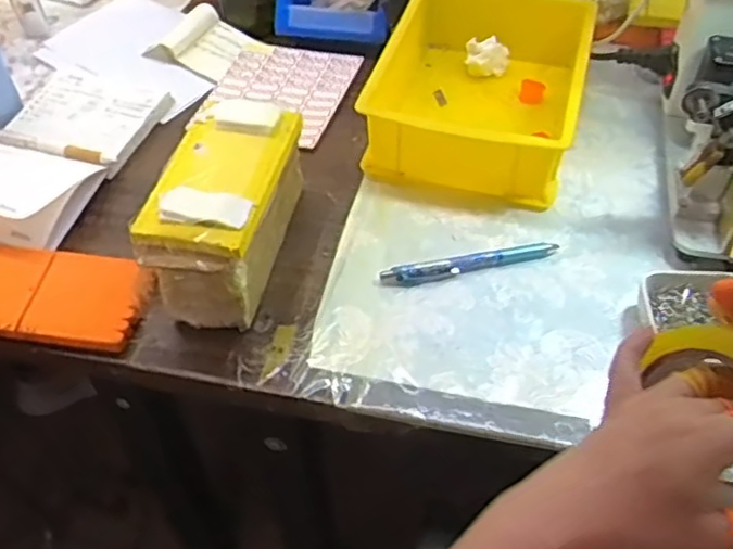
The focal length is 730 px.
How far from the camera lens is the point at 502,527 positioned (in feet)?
1.052

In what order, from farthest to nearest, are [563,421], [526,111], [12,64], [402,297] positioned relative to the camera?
[12,64] > [526,111] > [402,297] > [563,421]

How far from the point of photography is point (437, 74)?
726mm

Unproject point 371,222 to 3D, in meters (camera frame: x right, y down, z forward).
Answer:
(0.005, -0.043, 0.606)

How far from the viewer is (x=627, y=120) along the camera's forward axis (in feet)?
2.207

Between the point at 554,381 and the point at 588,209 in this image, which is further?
the point at 588,209

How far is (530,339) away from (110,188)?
15.65 inches

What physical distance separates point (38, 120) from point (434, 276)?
1.363 feet

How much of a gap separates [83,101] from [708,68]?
1.846ft

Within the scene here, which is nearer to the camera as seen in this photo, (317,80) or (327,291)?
(327,291)

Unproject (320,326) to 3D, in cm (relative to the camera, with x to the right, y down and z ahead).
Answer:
(-3.4, 3.8, 54.2)

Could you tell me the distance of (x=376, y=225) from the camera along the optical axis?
60.5 centimetres

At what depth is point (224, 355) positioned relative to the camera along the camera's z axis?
0.525 metres

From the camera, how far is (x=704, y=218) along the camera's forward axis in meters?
0.562

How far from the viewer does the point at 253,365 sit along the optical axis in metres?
0.519

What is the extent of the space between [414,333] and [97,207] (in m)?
0.314

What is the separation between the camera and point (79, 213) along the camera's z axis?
63.1cm

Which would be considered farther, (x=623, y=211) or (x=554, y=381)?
(x=623, y=211)

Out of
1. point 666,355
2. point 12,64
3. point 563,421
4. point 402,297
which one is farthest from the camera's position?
point 12,64

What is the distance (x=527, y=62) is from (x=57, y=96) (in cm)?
46.3

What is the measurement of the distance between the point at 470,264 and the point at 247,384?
193 mm

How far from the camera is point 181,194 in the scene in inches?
19.84

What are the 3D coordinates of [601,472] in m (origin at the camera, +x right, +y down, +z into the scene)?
(0.102, 0.086, 0.317)
